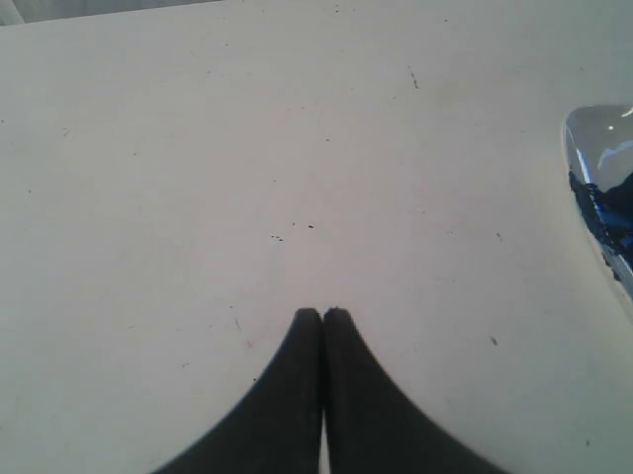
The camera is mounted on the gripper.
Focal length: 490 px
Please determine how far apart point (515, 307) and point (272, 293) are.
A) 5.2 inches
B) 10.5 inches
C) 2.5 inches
A
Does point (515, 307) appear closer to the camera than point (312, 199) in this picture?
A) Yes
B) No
A
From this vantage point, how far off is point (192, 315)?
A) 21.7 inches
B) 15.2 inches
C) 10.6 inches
C
